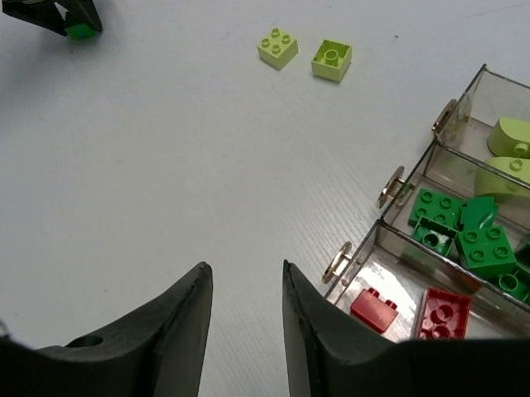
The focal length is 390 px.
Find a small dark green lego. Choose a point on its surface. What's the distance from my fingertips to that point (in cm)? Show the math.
Where the fingertips would meet: pixel (246, 272), depth: about 14.9 cm
Small dark green lego: pixel (434, 235), depth: about 31.5 cm
Ahead = object depth - fingertip depth = 31.5 - 14.9 = 16.6 cm
Right of the fingertips: about 14.5 cm
Down from the fingertips: about -1.1 cm
Total distance = sqrt(ahead^2 + right^2 + down^2) = sqrt(16.6^2 + 14.5^2 + (-1.1)^2) = 22.1 cm
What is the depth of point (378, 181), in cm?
36.6
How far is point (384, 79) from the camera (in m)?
0.40
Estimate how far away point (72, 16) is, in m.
0.49
